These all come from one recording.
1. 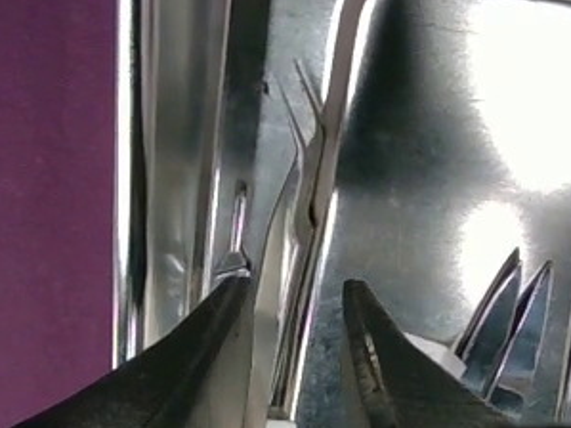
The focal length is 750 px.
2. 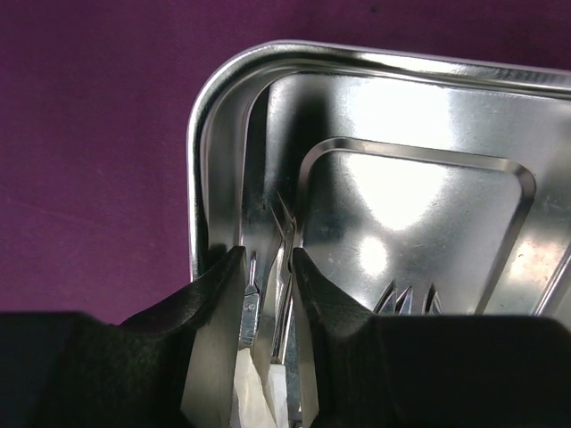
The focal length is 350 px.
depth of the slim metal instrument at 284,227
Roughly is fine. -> 157 millimetres
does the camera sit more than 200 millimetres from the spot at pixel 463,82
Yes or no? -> no
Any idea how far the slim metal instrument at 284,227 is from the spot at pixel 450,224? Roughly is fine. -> 71 millimetres
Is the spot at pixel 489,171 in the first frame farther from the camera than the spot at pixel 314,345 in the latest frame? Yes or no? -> yes
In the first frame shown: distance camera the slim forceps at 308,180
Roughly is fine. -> 173 millimetres
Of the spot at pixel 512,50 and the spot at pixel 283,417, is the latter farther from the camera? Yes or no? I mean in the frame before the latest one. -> yes
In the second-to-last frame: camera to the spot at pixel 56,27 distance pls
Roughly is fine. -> 167 millimetres
